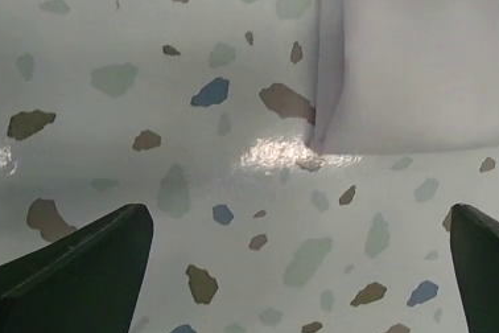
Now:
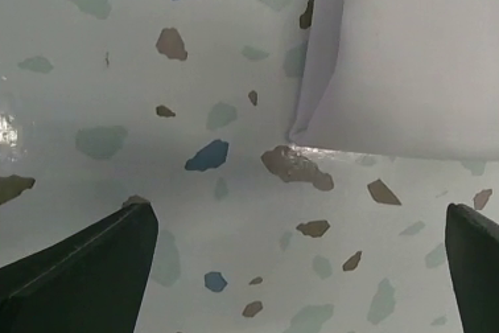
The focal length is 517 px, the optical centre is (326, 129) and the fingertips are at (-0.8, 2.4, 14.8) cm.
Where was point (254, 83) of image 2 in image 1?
[249, 25]
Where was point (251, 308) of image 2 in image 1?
[257, 241]
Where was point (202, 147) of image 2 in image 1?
[205, 84]
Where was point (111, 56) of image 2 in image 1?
out of view
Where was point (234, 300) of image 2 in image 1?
[240, 233]
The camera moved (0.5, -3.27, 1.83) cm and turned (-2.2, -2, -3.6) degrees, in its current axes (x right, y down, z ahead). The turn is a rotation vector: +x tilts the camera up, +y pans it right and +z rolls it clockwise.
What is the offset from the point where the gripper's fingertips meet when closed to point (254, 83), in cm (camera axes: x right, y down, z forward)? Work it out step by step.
Match in image 1: (249, 25)
Lens distortion: small
Without the rotation = (249, 25) rotated by (2.2, 2, 3.6) degrees = (274, 1)
Shift in y = 1 - 83 = -82 px
Pixels from centre = 1 - 129 = -128 px
Depth = (focal length · move down - pixels from centre · move ahead) / shift = (517 · (-3.27) - (-128) · 1.83) / (-82) = (-1690.59 - (-234.24)) / (-82) = -1456.35 / (-82) = 17.8 cm
Right of the camera = (x - centre x) · depth / focal length = (254 - 326) · 17.8 / 517 = -2.5 cm
Down from the camera = (y - centre y) · depth / focal length = (83 - 129) · 17.8 / 517 = -1.6 cm
From the fingertips = (right, down, depth) - fingertips = (-2.5, -1.6, 17.8) - (-0.8, 2.4, 14.8) = (-1.7, -4.0, 3.0) cm
Would the fingertips close on that exact spot? no
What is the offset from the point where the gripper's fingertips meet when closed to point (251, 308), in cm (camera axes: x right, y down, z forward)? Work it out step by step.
Match in image 1: (257, 241)
Lens distortion: small
Without the rotation = (257, 241) rotated by (2.2, 2, 3.6) degrees = (270, 216)
Shift in y = 216 - 308 = -92 px
Pixels from centre = 216 - 129 = 87 px
Depth = (focal length · move down - pixels from centre · move ahead) / shift = (517 · (-3.27) - 87 · 1.83) / (-92) = (-1690.59 - 159.21) / (-92) = -1849.8 / (-92) = 20.1 cm
Right of the camera = (x - centre x) · depth / focal length = (251 - 326) · 20.1 / 517 = -2.9 cm
Down from the camera = (y - centre y) · depth / focal length = (308 - 129) · 20.1 / 517 = 7.0 cm
From the fingertips = (right, down, depth) - fingertips = (-2.9, 7.0, 20.1) - (-0.8, 2.4, 14.8) = (-2.1, 4.6, 5.3) cm
Would the fingertips close on that exact spot? no
